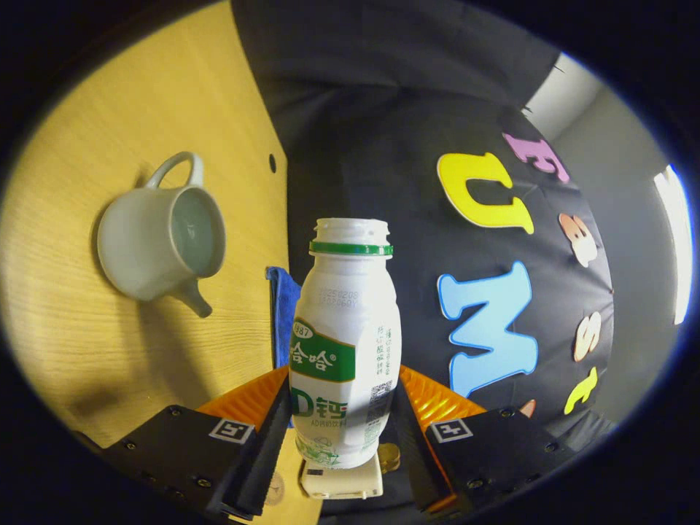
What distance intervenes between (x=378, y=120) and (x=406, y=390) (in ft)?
2.435

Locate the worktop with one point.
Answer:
(76, 342)

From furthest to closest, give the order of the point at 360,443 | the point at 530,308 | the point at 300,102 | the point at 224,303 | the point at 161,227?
1. the point at 300,102
2. the point at 530,308
3. the point at 224,303
4. the point at 360,443
5. the point at 161,227

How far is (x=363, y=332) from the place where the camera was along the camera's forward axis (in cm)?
8.9

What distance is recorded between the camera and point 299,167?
0.599 m

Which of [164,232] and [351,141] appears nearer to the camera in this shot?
[164,232]

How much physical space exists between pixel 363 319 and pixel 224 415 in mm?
78

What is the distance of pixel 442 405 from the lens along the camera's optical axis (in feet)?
0.264

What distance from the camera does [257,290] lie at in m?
0.364

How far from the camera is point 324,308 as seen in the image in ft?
0.302

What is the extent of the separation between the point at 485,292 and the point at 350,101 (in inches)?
28.07

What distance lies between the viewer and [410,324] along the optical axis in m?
0.472

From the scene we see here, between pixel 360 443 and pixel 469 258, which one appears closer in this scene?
pixel 360 443

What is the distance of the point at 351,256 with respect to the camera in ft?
0.309

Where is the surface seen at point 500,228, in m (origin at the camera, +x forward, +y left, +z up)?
(0.523, -0.402, 0.105)

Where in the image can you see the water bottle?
(346,342)

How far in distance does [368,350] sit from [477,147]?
0.858 metres

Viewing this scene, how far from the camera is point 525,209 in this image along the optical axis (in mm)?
552

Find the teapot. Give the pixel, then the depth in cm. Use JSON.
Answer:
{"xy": [161, 244], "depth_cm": 7.5}

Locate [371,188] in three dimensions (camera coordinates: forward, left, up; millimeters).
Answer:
(575, -57, 217)
